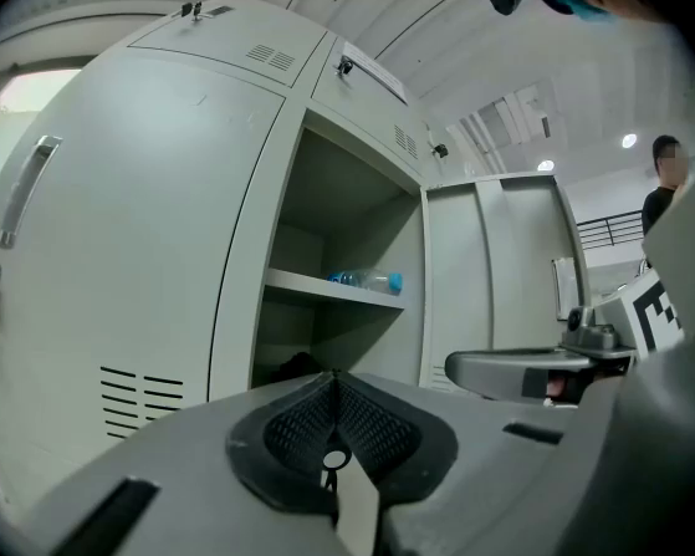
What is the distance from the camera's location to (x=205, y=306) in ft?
0.371

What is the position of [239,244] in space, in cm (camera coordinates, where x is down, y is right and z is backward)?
(-2.7, -8.5, -13.3)

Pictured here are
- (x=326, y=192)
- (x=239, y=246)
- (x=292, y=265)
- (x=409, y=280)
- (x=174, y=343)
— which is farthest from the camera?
(x=292, y=265)

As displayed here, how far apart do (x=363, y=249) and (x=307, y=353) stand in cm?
36.5

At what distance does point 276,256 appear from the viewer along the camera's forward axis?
55.5cm

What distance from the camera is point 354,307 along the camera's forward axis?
0.455 metres

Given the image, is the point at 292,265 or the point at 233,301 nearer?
the point at 233,301

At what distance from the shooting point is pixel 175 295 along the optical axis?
10.1 centimetres

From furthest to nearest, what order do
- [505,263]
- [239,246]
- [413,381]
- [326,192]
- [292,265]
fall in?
[292,265] → [326,192] → [413,381] → [505,263] → [239,246]

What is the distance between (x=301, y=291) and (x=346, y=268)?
12.06 inches

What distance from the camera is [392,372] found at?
32.4 cm

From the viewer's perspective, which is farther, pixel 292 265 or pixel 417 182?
pixel 292 265

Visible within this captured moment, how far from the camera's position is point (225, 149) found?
0.427 ft

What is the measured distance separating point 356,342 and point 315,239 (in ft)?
1.265

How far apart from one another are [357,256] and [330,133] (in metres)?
0.304

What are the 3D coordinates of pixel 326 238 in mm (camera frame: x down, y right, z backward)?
(-141, -73, -650)

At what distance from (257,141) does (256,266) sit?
0.421 ft

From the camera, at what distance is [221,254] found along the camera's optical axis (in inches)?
4.90

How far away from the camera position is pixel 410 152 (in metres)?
0.336

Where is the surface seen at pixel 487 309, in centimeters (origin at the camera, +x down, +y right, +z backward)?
(4.4, 20.6, -24.2)

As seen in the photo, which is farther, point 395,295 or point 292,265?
point 292,265

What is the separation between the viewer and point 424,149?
1.264 feet

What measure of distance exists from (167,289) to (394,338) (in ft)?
1.113
